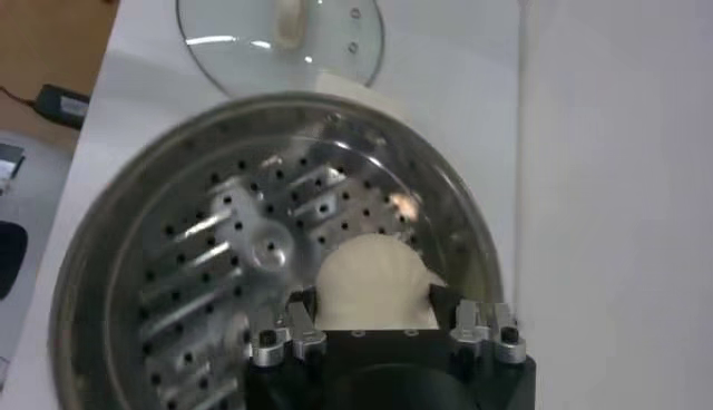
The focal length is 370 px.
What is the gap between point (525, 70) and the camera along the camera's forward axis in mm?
624

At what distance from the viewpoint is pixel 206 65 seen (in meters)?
0.475

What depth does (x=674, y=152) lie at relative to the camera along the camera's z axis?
0.391 metres

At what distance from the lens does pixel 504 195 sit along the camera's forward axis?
57.0 cm

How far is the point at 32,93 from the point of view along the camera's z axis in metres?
1.069

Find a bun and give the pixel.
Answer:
(371, 284)

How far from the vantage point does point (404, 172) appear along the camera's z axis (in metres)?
0.320

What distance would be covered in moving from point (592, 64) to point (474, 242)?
37.9 centimetres

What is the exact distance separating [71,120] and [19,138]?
0.235m

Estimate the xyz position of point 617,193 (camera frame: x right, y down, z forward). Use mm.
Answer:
(314, -22, 441)

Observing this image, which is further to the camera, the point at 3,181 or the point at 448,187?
the point at 3,181

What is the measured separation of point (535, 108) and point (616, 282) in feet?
0.988

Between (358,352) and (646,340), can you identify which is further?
(646,340)

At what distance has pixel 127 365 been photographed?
26.0 cm

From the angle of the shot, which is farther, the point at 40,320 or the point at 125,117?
the point at 125,117

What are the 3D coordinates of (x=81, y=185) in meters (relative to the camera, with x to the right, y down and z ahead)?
(-0.313, -0.030, 0.409)

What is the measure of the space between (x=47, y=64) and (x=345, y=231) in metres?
1.289

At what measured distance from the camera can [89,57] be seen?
113.4cm
